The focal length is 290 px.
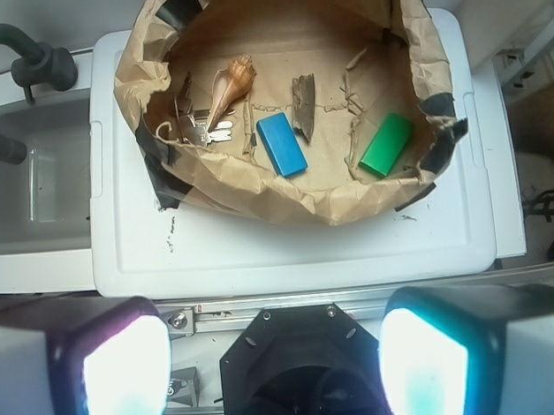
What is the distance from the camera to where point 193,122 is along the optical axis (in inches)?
12.34

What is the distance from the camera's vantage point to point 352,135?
321 mm

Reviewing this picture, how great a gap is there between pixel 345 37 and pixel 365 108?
8.6cm

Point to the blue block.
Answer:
[281,144]

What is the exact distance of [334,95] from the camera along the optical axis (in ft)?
1.07

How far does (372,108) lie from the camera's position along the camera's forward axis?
0.32 metres

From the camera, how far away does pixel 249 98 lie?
32.2cm

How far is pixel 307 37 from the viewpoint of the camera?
327 mm

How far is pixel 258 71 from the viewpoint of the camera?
0.33 metres

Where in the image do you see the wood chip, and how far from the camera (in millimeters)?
(304, 105), 323 millimeters

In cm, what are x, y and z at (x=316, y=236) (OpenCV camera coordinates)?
(4.3, 3.1, 32.0)

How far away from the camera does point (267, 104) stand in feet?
1.06

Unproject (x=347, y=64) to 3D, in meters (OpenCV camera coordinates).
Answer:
(0.081, -0.163, 0.331)
